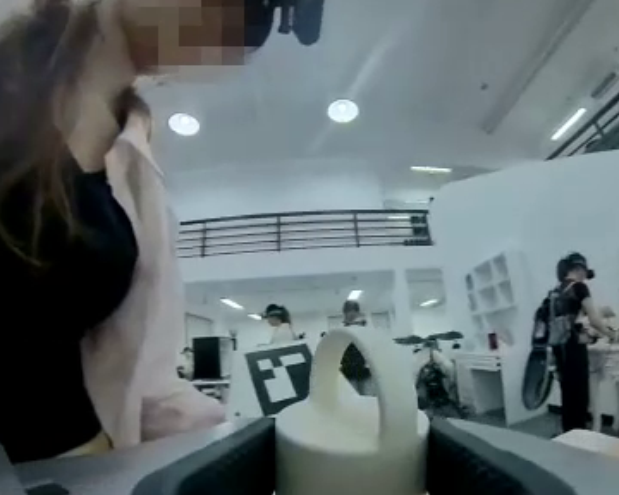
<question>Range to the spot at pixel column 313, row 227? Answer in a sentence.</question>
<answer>From the lens, the spot at pixel column 313, row 227 is about 4.67 m away.</answer>
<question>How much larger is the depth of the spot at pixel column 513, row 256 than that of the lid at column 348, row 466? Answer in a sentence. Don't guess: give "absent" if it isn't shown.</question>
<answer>The spot at pixel column 513, row 256 is farther from the camera than the lid at column 348, row 466 by 2.18 m.</answer>
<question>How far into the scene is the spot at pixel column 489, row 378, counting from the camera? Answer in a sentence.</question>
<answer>From the viewpoint of this photo, the spot at pixel column 489, row 378 is 2.20 m away.</answer>
